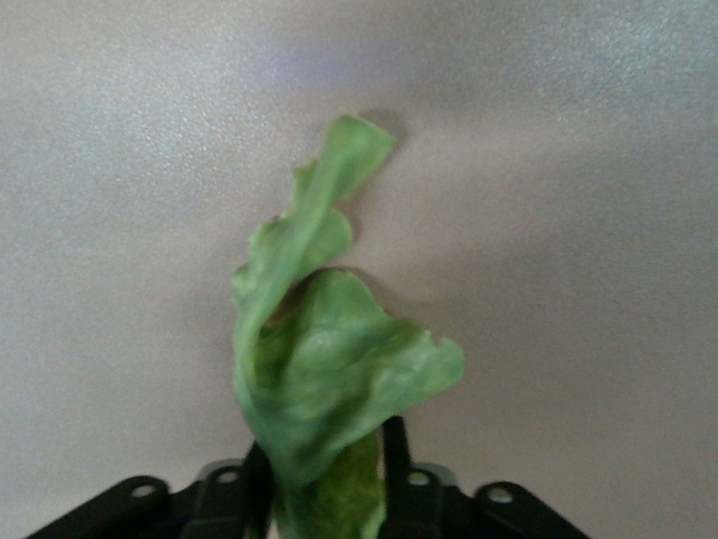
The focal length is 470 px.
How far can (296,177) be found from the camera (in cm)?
13.0

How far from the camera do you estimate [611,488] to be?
16.8cm

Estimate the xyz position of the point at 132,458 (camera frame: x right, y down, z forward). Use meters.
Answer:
(-0.084, 0.070, 0.170)

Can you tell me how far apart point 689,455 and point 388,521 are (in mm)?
132

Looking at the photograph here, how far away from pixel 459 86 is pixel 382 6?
28 millimetres

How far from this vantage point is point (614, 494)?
6.67 inches

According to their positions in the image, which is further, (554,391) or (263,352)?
(554,391)

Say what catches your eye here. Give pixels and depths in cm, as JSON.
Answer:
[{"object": "green lettuce", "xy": [324, 361], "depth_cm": 12.9}]

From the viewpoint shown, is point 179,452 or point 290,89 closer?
point 290,89

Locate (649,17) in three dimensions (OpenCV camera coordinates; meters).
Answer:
(0.072, -0.063, 0.115)

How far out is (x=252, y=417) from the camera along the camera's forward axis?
4.97 inches

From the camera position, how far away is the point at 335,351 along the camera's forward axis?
0.424 ft

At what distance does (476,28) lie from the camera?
0.385ft

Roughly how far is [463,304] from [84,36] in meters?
0.127

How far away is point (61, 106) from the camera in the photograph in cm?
12.7

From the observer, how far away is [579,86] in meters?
0.121

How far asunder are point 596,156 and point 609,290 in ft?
0.137

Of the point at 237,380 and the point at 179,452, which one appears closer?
the point at 237,380
